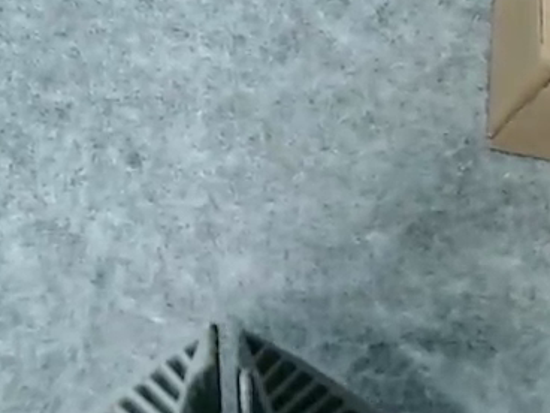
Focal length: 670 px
Question: Which lies at a shorter distance from the camera: the surface at (317, 50) or the surface at (114, 365)?
Answer: the surface at (114, 365)

Question: In this image, is the surface at (99, 3) over 500 millimetres away from the camera? True or false?
Answer: false

Question: Could you estimate how far the surface at (440, 303) is from the camera? A rough figure will do. Write numbers in words.
Answer: one hundred sixty-three millimetres

